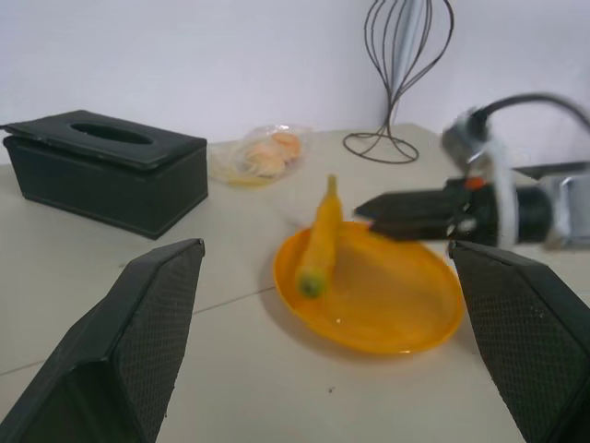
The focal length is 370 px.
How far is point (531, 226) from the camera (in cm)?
26.6
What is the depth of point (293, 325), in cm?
33.8
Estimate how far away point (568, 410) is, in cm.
6.2
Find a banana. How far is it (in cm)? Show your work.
Position in the image: (318, 242)
Opposite edges: (310, 233), (337, 241)
Apparent span = √((337 − 310)² + (241 − 233)²) = 28 px
Physical span ≈ 3.0 cm
Depth = focal length × physical span ÷ apparent span = 370 × 3.0 ÷ 28 = 39.6 cm
